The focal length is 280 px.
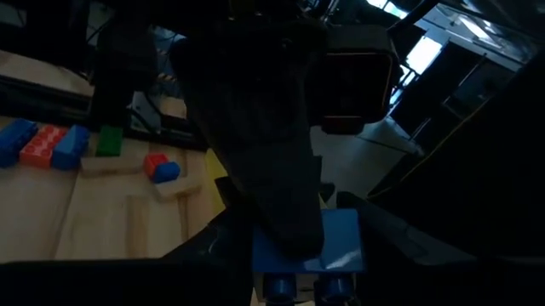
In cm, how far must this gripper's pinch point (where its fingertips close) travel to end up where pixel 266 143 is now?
3.2

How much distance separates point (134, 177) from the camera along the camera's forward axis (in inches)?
16.66

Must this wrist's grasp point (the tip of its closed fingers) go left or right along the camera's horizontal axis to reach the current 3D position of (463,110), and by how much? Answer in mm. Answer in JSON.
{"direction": "right", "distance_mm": 2466}

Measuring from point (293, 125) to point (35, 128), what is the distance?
1.421ft

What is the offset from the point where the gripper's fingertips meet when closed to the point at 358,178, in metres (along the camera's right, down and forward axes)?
(0.847, 0.230, 2.752)

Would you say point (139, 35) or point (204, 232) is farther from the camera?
point (139, 35)

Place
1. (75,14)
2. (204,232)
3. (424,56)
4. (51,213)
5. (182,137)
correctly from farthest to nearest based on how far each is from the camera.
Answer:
(424,56) → (75,14) → (182,137) → (51,213) → (204,232)

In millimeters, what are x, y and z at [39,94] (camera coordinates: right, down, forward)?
(-367, -93, 428)

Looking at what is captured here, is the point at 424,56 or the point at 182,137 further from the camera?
the point at 424,56

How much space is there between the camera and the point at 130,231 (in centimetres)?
35.6

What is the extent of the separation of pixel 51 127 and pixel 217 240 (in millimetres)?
450

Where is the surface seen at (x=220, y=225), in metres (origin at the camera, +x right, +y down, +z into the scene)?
(-0.014, 0.019, 0.075)

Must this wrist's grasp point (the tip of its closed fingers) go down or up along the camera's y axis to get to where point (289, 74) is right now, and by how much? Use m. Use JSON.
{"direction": "up", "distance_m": 0.048}

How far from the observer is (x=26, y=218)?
309 mm

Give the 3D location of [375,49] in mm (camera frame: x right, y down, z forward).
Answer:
(54, -56, 147)

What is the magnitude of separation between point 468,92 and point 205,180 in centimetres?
411.9

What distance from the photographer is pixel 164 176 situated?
1.396 feet

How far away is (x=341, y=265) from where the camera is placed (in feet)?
0.249

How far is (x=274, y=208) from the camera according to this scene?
0.257ft

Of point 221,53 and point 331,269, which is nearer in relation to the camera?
point 331,269

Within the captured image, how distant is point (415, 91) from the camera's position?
4.095m

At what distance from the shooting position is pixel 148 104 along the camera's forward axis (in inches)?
20.20

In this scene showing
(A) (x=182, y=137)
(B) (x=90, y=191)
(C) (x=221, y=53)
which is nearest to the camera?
(C) (x=221, y=53)

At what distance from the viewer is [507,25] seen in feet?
9.762

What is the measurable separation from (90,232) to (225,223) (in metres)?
0.339

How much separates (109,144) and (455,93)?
428.8 cm

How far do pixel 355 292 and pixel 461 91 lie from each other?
4383mm
